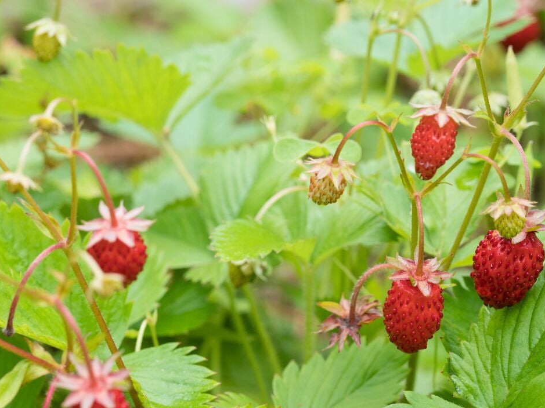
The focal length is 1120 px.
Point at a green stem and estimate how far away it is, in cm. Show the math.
Location: (246, 342)
Endpoints: (225, 285), (267, 400)
Apparent span = sqrt((267 - 225)^2 + (400 - 285)^2) = 122 px
Physical span ≈ 2.9 cm
Depth = focal length * physical span / apparent span = 1120 * 2.9 / 122 = 26.6 cm
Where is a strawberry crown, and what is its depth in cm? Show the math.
Location: (118, 227)
Endpoints: (80, 229), (152, 220)
Apparent span = sqrt((152 - 80)^2 + (229 - 220)^2) = 73 px
Physical span ≈ 1.2 cm
Depth = focal length * physical span / apparent span = 1120 * 1.2 / 73 = 18.4 cm
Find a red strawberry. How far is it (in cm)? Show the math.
Location: (506, 268)
Endpoints: (480, 298), (535, 233)
Apparent span = sqrt((535 - 480)^2 + (298 - 233)^2) = 85 px
Physical span ≈ 1.5 cm
Depth = focal length * physical span / apparent span = 1120 * 1.5 / 85 = 19.8 cm
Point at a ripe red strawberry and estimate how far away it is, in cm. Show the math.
Location: (414, 303)
Endpoints: (407, 352), (417, 257)
Apparent span = sqrt((417 - 407)^2 + (352 - 257)^2) = 96 px
Physical span ≈ 1.7 cm
Depth = focal length * physical span / apparent span = 1120 * 1.7 / 96 = 19.8 cm
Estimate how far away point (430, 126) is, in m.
0.199
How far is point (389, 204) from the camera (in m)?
0.227
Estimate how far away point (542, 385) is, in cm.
19.0
